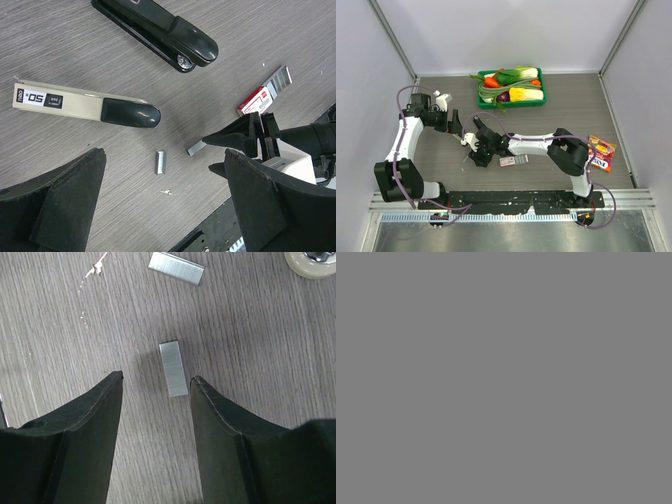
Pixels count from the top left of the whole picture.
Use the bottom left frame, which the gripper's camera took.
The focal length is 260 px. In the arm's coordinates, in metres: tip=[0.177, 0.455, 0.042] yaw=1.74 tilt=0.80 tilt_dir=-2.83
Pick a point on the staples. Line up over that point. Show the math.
Staples: at (173, 368)
Where the gripper would land: (161, 371)
Error right in the picture ≈ 0.009 m
Error up in the picture ≈ 0.003 m
Picture right, in the arm's axes = (cos(yaw), sin(yaw)) = (cos(1.74), sin(1.74)) = (-0.168, 0.986)
Picture up, in the arm's axes = (-sin(yaw), cos(yaw)) = (-0.986, -0.168)
Move = error right · picture right + error up · picture up = 0.009 · (-0.168, 0.986) + 0.003 · (-0.986, -0.168) = (-0.004, 0.008) m
Target = tip + move = (0.177, 0.455) + (-0.004, 0.008) = (0.173, 0.463) m
Length of the move = √((-0.004)² + 0.008²) = 0.009 m
Lined up before moving (within 0.02 m)? 0.009 < 0.02, so yes
